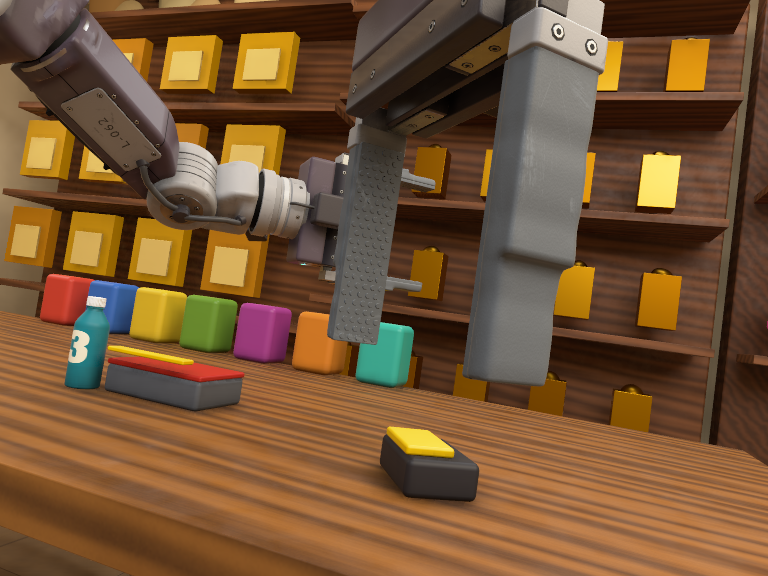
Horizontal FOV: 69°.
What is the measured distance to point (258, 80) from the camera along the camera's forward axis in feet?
8.818

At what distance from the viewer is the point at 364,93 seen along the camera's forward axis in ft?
0.808

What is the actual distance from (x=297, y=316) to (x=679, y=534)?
2.290 meters

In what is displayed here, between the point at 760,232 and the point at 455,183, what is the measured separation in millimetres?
1227

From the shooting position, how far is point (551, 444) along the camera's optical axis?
3.542 feet

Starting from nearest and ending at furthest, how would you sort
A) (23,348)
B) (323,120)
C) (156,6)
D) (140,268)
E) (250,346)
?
(23,348) < (250,346) < (323,120) < (140,268) < (156,6)

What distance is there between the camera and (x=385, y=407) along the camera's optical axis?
1233mm

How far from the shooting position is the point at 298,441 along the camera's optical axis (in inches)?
32.12

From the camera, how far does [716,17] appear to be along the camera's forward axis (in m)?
2.139

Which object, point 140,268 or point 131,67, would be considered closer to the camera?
point 131,67

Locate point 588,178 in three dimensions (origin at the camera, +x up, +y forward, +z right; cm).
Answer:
(42.8, 217.2, 80.0)

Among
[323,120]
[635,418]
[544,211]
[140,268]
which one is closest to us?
[544,211]

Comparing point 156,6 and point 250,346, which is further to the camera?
point 156,6

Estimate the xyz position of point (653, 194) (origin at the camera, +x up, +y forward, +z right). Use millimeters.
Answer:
(352, 2090, 1014)

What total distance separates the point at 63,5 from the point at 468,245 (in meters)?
2.226

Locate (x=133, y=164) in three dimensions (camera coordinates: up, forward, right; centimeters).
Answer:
(11.0, 49.3, -22.2)

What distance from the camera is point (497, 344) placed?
158 mm

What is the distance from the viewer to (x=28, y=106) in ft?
10.207

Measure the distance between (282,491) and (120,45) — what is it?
3.149 metres

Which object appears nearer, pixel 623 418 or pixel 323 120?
pixel 623 418

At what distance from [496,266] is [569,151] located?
4.1 cm

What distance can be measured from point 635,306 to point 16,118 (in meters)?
3.760

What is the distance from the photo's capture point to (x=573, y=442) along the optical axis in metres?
1.136
